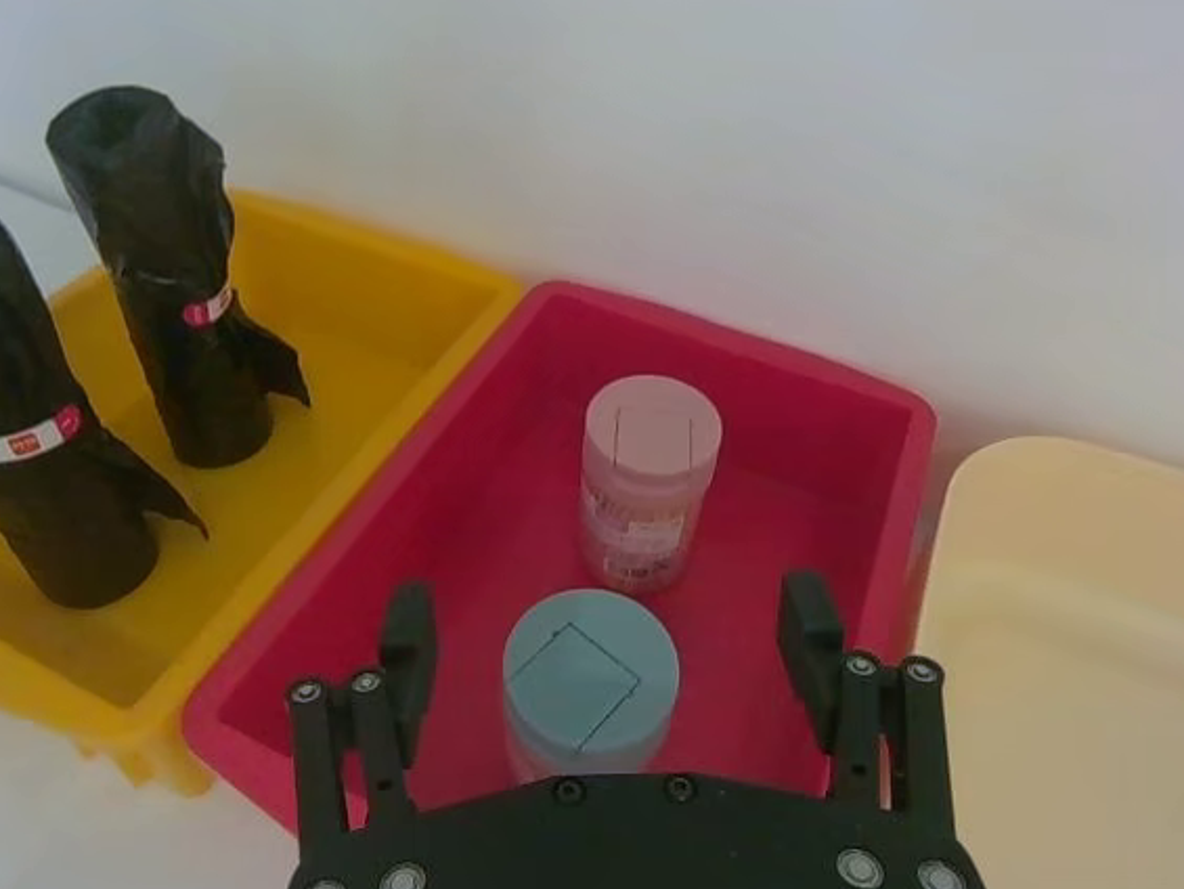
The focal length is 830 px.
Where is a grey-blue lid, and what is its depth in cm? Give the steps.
Pixel: (592, 661)
Edge pixels: (506, 681), (677, 681)
Size in pixels = 677 - 506 = 171 px
Actual size ~ 4.8 cm
Depth = focal length * actual size / size in pixels = 830 * 4.8 / 171 = 23.3 cm
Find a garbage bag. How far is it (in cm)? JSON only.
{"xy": [139, 168], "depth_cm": 27.0}
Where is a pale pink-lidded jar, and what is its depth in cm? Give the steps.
Pixel: (650, 426)
Edge pixels: (583, 476), (704, 491)
Size in pixels = sqrt((704 - 583)**2 + (491 - 476)**2) = 122 px
Actual size ~ 4.4 cm
Depth = focal length * actual size / size in pixels = 830 * 4.4 / 122 = 29.9 cm
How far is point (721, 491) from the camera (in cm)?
38.0
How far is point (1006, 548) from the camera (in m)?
0.346
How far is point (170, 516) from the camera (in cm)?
34.5
